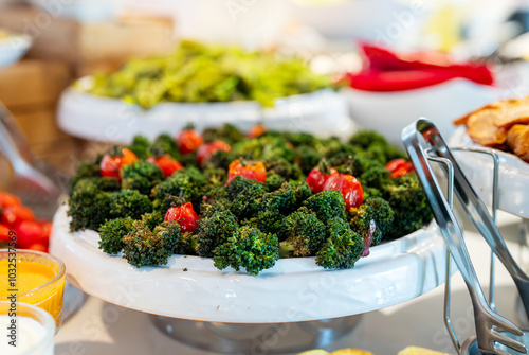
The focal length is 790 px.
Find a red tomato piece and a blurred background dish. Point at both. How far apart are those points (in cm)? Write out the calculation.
Red tomato piece: pixel (346, 189), depth ≈ 65.2 cm
Blurred background dish: pixel (418, 106), depth ≈ 119.9 cm
Offset across the image ≈ 20.4 cm
Depth offset = 119.9 - 65.2 = 54.7 cm
Distance = sqrt(offset across the image^2 + depth offset^2) = sqrt(20.4^2 + 54.7^2) = 58.4 cm
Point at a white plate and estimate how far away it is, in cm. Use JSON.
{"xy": [250, 291], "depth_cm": 57.6}
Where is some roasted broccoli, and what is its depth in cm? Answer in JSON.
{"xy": [248, 250], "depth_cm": 57.7}
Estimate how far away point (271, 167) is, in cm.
71.0
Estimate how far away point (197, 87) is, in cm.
114.2
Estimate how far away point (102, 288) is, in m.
0.605
